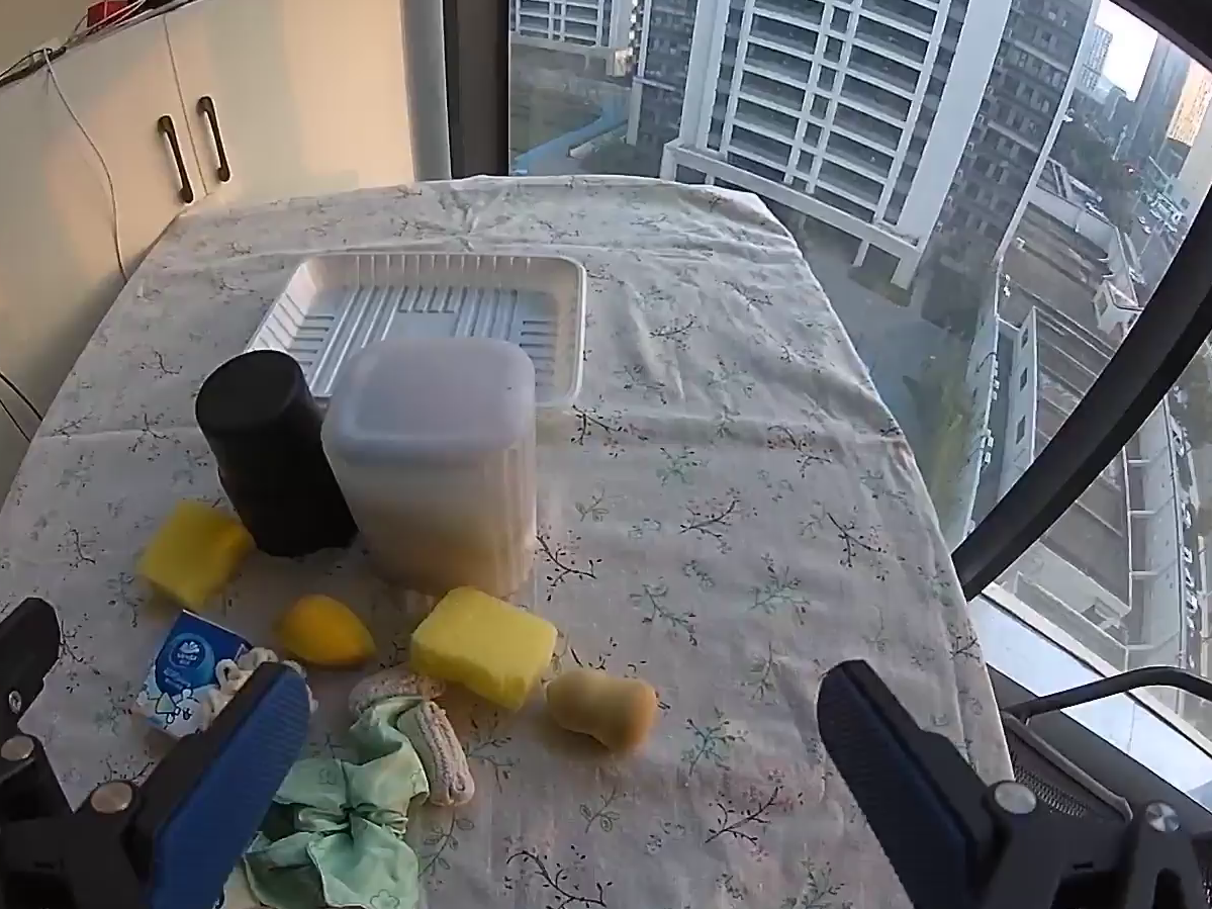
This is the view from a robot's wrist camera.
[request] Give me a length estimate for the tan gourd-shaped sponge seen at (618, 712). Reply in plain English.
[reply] The object referred to as the tan gourd-shaped sponge seen at (618, 712) is roughly 0.058 m long.
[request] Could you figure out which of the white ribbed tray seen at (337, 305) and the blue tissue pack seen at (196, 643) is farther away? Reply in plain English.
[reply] When the white ribbed tray seen at (337, 305) and the blue tissue pack seen at (196, 643) are compared by camera distance, the farther is the white ribbed tray.
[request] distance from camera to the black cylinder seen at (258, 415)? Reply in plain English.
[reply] The distance between the lens and the black cylinder seen at (258, 415) is 0.309 m.
